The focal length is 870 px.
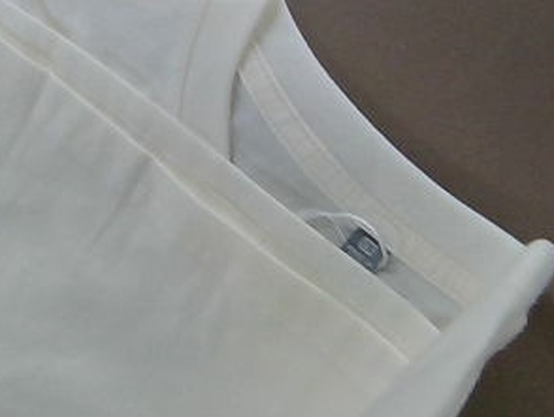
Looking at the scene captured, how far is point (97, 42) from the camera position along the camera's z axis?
322 mm

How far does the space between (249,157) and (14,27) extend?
10.6cm

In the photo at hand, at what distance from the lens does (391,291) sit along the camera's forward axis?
0.308 meters

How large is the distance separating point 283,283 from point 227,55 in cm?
8.5

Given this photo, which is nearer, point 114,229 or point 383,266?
point 383,266

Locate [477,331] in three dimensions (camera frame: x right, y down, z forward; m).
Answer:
(0.053, 0.032, 0.245)

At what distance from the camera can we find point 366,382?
1.017ft

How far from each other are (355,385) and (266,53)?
4.76 inches

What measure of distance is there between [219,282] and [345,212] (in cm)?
5.3

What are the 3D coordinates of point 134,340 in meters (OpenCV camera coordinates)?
(-0.054, 0.050, 0.329)

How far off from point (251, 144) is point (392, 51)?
0.195ft

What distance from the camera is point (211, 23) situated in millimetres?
318

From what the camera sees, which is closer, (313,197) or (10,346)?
(313,197)

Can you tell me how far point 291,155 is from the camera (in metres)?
0.316

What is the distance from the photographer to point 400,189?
12.10 inches

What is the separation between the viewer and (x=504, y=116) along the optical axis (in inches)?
11.91

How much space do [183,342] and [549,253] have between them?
0.425 feet

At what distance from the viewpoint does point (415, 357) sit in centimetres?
30.7

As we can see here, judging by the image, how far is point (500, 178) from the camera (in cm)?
30.3

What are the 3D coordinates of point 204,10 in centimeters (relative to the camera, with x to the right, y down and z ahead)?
(-2.7, -7.3, 31.7)
